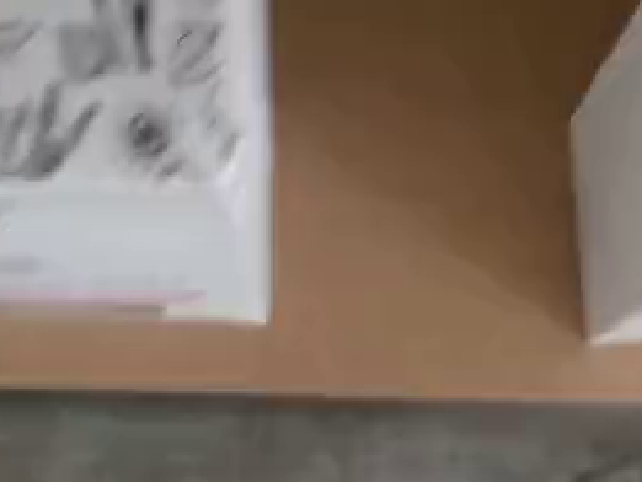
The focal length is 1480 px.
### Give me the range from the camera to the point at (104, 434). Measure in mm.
479

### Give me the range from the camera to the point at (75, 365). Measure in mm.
413

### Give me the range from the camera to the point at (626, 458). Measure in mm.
477

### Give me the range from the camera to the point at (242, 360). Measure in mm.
413

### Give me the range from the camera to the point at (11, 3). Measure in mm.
236

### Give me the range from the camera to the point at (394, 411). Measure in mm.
480

